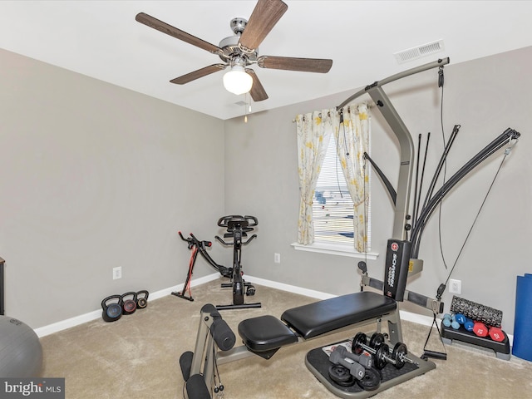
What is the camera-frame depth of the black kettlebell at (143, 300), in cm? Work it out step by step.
Opposite edges: (143, 290), (141, 309)
Actual size parallel to the image plane ≈ 21.2 cm
Size in the image = √((143 − 141)² + (309 − 290)²) = 19 px
Focal length ≈ 280 px
Distance = focal length × actual size ÷ size in the image = 280 × 21.2 ÷ 19 = 312.4 cm
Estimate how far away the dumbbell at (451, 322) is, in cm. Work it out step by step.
Opposite edges: (442, 323), (459, 323)
Actual size parallel to the image plane ≈ 14.9 cm
Size in the image = 459 − 442 = 17 px
Distance = focal length × actual size ÷ size in the image = 280 × 14.9 ÷ 17 = 245.4 cm
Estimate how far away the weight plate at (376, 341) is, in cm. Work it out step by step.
Opposite edges: (376, 332), (376, 349)
Actual size parallel to the image plane ≈ 11.8 cm
Size in the image = 349 − 332 = 17 px
Distance = focal length × actual size ÷ size in the image = 280 × 11.8 ÷ 17 = 194.4 cm
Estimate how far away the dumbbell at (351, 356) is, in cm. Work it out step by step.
Opposite edges: (331, 352), (371, 361)
Actual size parallel to the image plane ≈ 27.7 cm
Size in the image = √((371 − 331)² + (361 − 352)²) = 41 px
Distance = focal length × actual size ÷ size in the image = 280 × 27.7 ÷ 41 = 189.2 cm
